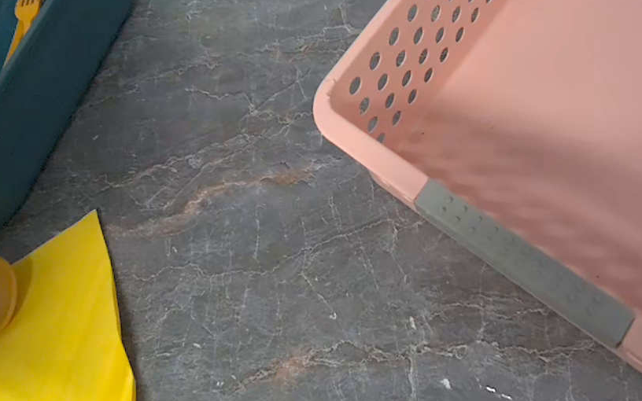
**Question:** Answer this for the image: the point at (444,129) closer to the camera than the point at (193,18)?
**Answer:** Yep.

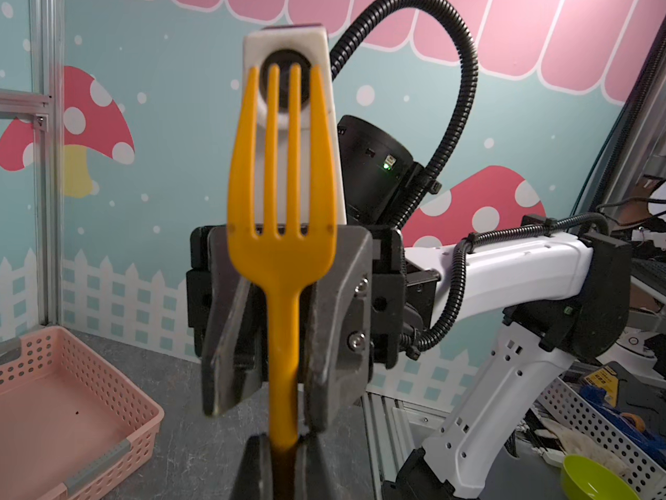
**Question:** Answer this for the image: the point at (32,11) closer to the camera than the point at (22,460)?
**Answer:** Nope.

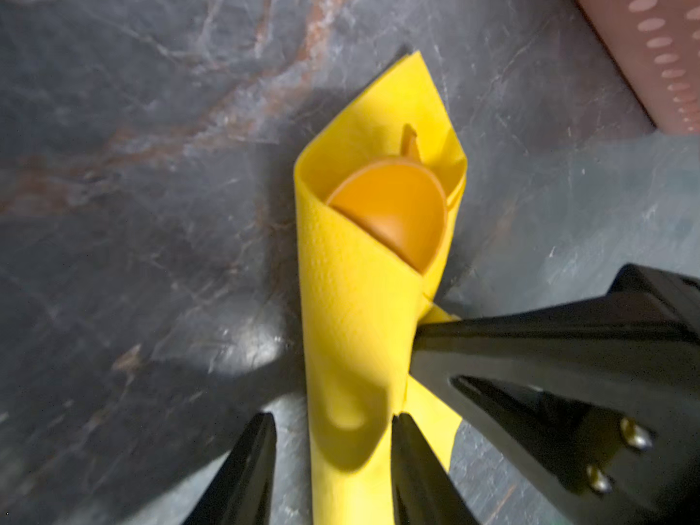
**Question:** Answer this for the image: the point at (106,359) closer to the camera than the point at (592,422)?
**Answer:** Yep.

